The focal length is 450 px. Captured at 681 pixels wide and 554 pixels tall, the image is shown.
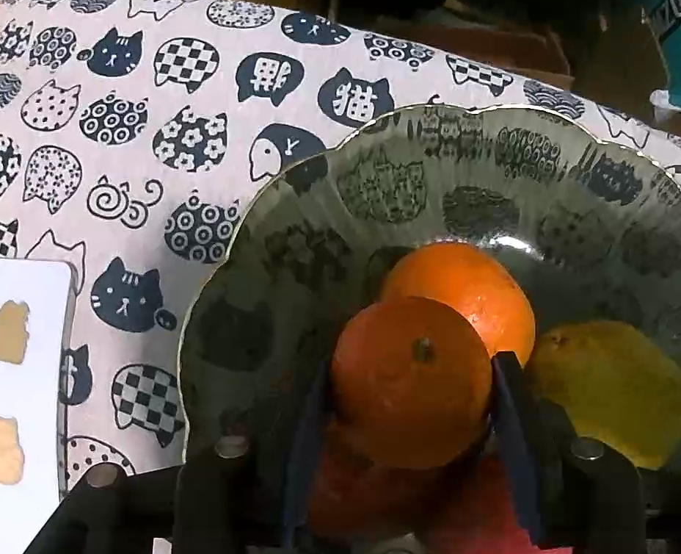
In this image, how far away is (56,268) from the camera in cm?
19.6

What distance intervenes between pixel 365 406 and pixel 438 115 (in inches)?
6.64

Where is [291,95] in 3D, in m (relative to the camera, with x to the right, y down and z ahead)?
(-0.028, -0.094, 0.222)

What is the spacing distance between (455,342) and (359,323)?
2.4 centimetres

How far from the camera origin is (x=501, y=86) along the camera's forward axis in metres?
0.228

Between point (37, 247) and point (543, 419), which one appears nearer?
point (543, 419)

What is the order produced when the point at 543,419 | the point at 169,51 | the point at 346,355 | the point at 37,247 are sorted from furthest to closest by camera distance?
the point at 169,51 → the point at 37,247 → the point at 346,355 → the point at 543,419

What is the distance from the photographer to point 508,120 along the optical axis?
0.707 feet

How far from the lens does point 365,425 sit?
101mm

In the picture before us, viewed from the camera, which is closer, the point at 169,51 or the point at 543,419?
the point at 543,419

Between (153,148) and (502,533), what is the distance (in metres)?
0.230

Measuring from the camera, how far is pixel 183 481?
0.074 meters

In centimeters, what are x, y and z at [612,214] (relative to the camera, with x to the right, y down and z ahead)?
(14.8, -3.3, 21.2)

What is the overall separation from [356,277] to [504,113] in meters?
0.116

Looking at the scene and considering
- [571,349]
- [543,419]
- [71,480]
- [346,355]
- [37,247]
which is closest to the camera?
[543,419]

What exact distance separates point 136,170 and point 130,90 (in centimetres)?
5.3

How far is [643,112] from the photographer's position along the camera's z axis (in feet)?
1.231

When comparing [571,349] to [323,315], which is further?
[323,315]

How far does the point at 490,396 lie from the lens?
104 millimetres

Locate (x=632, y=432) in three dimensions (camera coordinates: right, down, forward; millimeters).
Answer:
(103, 59, 132)

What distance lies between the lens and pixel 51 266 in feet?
0.644

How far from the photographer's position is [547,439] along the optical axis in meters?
0.079

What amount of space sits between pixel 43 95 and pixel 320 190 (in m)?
0.186
